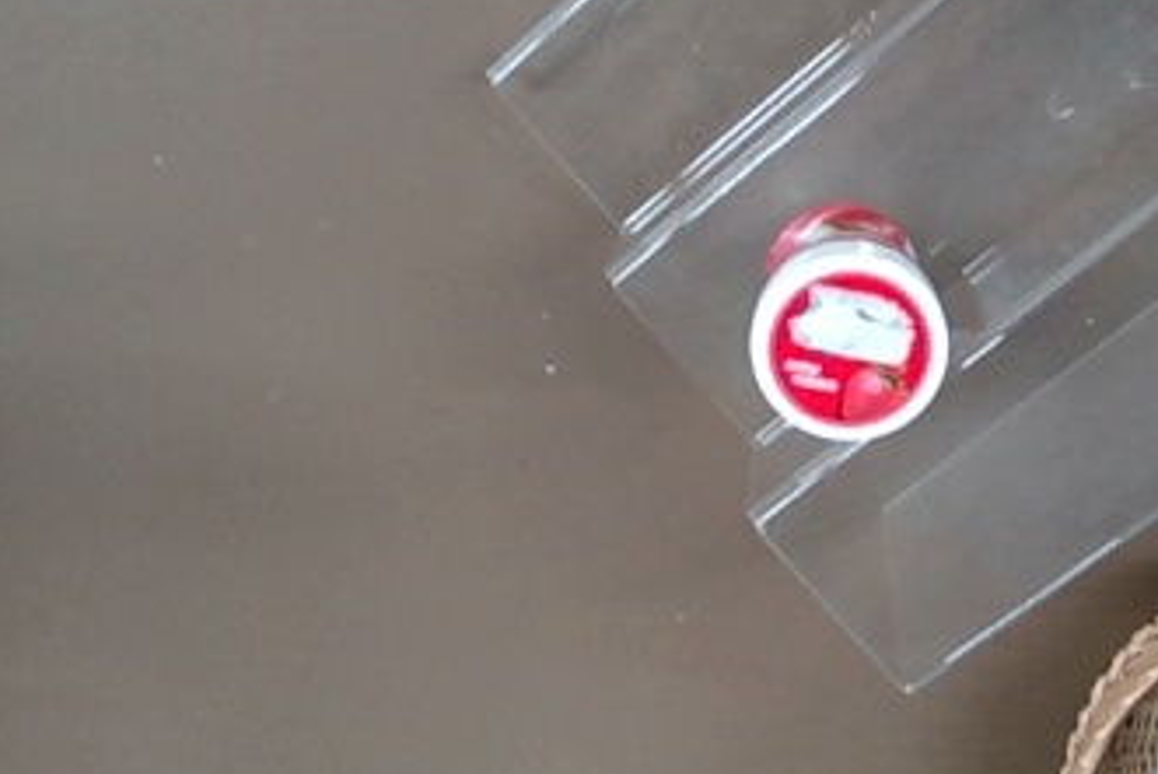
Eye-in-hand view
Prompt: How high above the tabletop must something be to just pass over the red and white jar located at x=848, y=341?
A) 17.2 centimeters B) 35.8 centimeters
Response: A)

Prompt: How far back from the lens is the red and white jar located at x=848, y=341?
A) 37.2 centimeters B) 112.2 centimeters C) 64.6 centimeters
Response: A)

